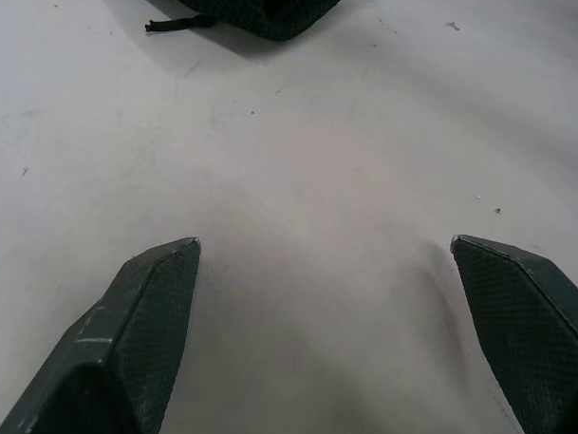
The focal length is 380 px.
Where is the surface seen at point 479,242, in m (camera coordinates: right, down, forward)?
(0.046, 0.006, 0.089)

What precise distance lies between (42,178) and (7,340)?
0.050m

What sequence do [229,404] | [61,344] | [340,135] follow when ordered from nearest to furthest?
[61,344] → [229,404] → [340,135]

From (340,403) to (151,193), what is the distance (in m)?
0.080

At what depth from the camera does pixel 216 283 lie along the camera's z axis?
103 mm

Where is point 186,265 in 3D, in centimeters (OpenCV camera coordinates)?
(-2.6, 1.2, 9.4)

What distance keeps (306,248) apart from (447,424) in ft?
0.187

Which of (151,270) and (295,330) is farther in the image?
(295,330)

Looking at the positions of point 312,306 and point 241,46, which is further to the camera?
point 241,46

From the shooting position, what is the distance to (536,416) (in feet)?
0.217

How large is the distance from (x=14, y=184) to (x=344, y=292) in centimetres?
10.4

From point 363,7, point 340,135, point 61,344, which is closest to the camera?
point 61,344

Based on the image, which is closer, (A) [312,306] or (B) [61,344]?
(B) [61,344]

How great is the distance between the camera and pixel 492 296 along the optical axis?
8.2cm

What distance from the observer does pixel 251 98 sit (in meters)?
0.142

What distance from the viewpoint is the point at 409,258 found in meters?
0.111

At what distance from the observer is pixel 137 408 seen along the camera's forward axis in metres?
0.061

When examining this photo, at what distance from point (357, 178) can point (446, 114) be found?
0.170ft

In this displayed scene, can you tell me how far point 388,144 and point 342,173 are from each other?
2.3 centimetres

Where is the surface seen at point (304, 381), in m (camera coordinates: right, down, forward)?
(0.004, 0.040, 0.091)

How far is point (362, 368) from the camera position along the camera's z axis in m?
0.094

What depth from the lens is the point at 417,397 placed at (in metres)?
0.091

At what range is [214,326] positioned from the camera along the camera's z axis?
0.315 ft
